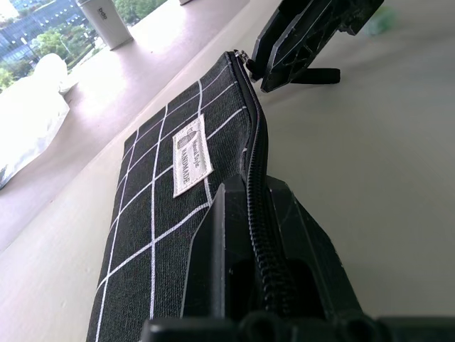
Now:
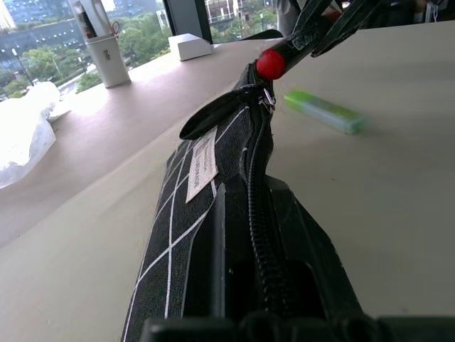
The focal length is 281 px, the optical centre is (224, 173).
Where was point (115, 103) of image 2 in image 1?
[121, 63]
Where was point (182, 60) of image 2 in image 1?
[182, 4]
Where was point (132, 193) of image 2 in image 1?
hidden
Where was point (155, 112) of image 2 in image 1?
[161, 61]
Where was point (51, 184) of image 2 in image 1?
[71, 150]
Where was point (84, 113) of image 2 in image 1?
[94, 80]
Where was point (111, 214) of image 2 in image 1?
hidden
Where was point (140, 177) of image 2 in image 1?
hidden
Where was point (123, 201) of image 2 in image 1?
hidden
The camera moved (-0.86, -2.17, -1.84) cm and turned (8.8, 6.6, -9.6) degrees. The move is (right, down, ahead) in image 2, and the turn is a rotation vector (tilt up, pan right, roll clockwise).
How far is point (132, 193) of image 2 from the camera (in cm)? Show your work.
Same point in image 1: hidden, so can't triangulate
Depth ~ 25.4 cm
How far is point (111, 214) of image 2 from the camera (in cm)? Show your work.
Same point in image 1: hidden, so can't triangulate
Depth ~ 23.5 cm
